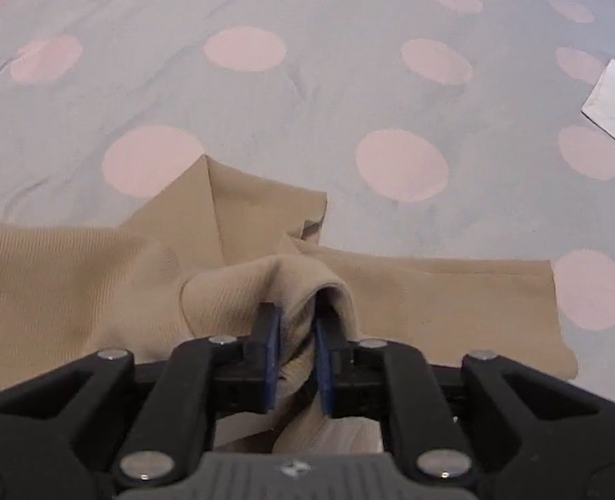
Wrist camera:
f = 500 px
### Along the viewing direction, how far away is the point at (125, 42) in m?
roughly 0.415 metres

### What's the camera's distance to the point at (307, 92) in m?
roughly 0.402 metres

### Between the point at (577, 78) and the point at (108, 111), which is nearer the lens?
the point at (108, 111)

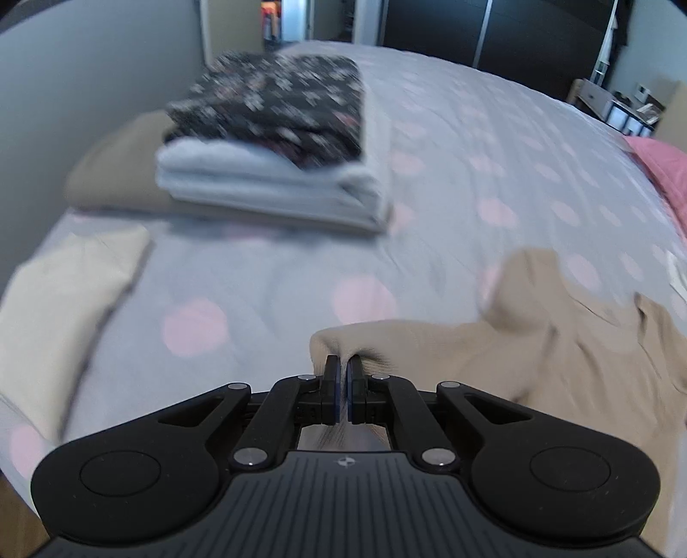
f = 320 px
### Along the viewing direction, how far away is the point at (163, 95) in m?
roughly 1.295 metres

### What's the camera's distance to the point at (579, 292) in m?
roughly 0.375 metres

### Between the point at (190, 521) and the point at (463, 131), which is nearer the lens?
the point at (190, 521)

